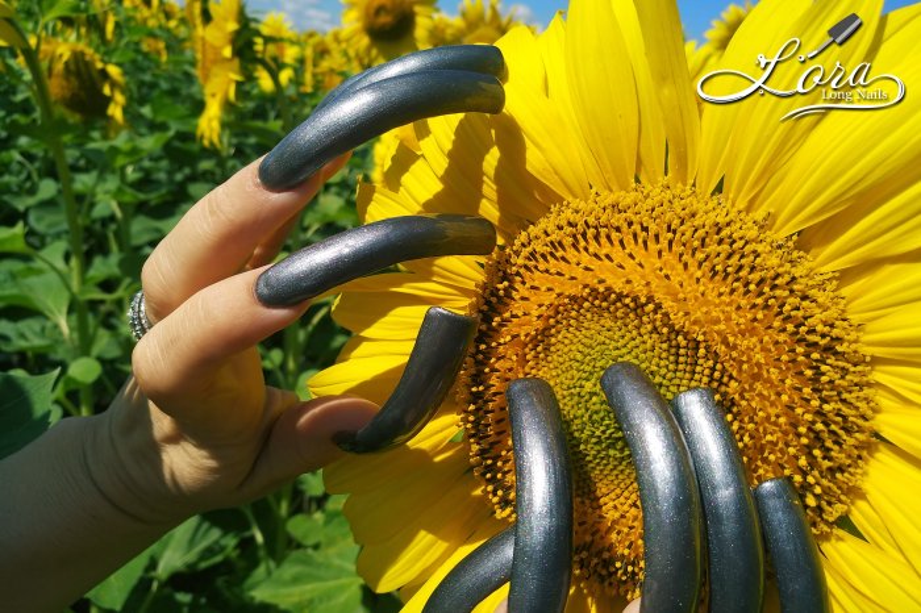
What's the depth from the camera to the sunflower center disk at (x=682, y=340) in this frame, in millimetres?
374 mm.
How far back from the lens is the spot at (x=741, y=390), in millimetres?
366 mm.
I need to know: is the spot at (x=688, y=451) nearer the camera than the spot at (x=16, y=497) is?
Yes.
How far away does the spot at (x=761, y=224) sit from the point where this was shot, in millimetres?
373 mm.
